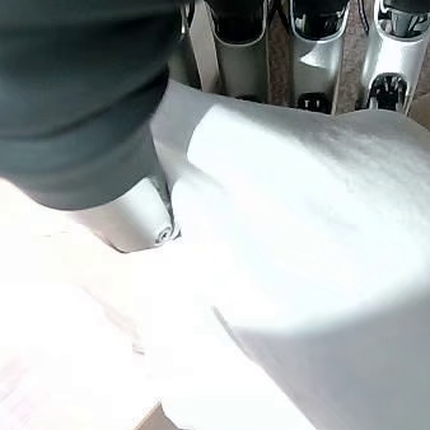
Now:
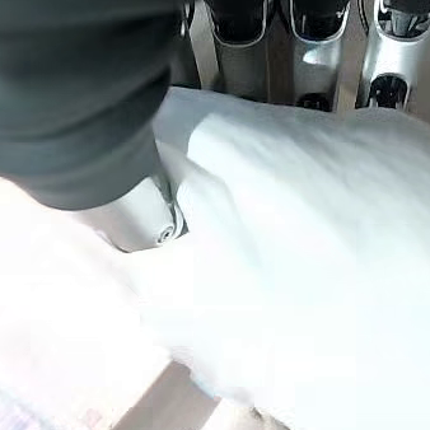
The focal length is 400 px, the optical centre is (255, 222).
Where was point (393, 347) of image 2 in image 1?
out of view
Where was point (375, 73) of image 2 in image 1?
on the gripper
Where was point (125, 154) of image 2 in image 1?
on the gripper
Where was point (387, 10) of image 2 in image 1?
on the gripper
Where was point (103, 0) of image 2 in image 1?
on the gripper
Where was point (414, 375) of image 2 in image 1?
out of view
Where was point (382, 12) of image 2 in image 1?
on the gripper
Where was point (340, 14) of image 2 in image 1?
on the gripper
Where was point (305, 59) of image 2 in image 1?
moved
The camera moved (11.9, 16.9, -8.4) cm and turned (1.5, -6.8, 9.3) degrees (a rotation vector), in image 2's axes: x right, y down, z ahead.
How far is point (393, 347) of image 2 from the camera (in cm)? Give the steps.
Match in image 1: out of view, so can't triangulate
Estimated depth ≈ 8.1 cm
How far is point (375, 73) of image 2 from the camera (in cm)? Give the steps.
Match in image 1: it moves with the camera, so can't triangulate
Estimated depth ≈ 10.7 cm
